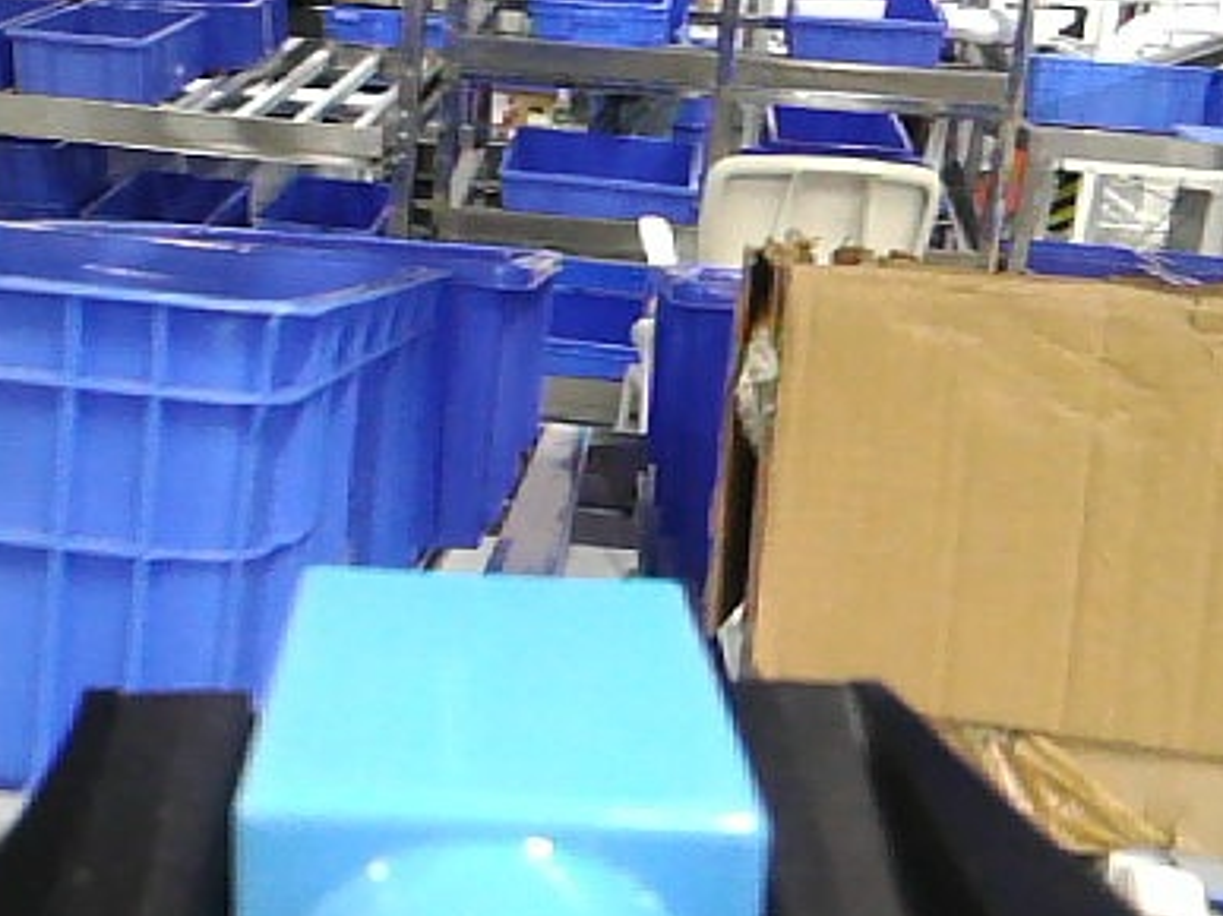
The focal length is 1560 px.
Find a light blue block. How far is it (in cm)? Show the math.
Location: (500, 819)
Edge pixels: (235, 876), (763, 876)
Size in the image = 763 - 235 = 528 px
Actual size ~ 2.9 cm
Distance from the camera = focal length * actual size / size in the image = 1560 * 2.9 / 528 = 8.6 cm
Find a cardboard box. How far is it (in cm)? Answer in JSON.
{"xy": [1098, 513], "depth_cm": 52.5}
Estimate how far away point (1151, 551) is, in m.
0.522
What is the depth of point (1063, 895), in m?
0.082
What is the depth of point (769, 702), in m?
0.108
